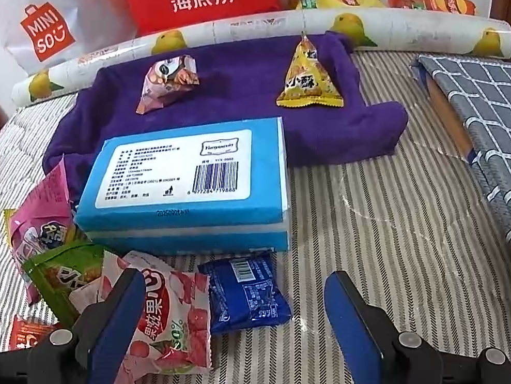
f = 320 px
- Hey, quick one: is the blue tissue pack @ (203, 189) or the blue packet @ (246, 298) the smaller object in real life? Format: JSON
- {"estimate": "blue packet"}
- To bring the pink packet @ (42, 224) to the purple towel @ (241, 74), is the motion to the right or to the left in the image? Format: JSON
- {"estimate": "right"}
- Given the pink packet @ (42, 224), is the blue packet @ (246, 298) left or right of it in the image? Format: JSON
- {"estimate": "right"}
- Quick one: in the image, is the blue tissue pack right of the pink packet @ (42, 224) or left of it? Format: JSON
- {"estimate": "right"}
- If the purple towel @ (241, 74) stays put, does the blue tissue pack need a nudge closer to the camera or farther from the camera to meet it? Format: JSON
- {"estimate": "farther"}
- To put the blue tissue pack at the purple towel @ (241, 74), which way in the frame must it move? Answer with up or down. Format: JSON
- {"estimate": "up"}
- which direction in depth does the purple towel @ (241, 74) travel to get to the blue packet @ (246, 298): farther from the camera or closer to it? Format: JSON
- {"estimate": "closer"}
